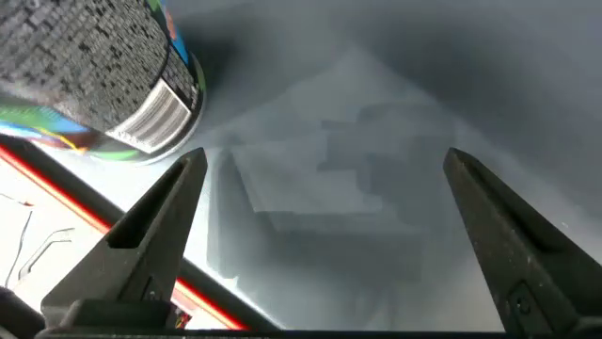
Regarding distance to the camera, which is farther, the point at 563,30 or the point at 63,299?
the point at 563,30

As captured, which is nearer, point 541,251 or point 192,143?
point 541,251

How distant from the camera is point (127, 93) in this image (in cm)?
9.8

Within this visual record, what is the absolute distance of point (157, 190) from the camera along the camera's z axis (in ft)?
0.318

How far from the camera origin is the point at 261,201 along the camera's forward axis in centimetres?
14.6

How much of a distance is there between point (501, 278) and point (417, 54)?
12.3cm

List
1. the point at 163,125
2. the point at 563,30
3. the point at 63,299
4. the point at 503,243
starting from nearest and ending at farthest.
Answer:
1. the point at 63,299
2. the point at 503,243
3. the point at 163,125
4. the point at 563,30

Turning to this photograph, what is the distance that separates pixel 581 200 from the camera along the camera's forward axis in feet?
0.538

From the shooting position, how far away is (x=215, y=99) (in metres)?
0.151

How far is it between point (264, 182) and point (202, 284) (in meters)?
0.054

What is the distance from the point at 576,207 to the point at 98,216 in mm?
238

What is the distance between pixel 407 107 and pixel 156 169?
5.07 inches

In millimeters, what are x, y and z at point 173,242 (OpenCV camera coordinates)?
(-39, 22, 95)

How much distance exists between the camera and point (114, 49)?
8.6 cm

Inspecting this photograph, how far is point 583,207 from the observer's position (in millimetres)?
164

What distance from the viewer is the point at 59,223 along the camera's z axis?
0.464ft

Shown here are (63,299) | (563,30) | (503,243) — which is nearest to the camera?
(63,299)

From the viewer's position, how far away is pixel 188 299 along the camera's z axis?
13.8 cm

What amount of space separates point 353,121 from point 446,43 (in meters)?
0.071

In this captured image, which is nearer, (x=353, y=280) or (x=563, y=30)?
(x=353, y=280)

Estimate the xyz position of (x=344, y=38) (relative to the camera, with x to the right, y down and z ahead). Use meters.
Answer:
(0.023, -0.071, 0.164)

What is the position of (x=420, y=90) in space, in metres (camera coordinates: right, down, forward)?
(0.063, -0.043, 0.164)
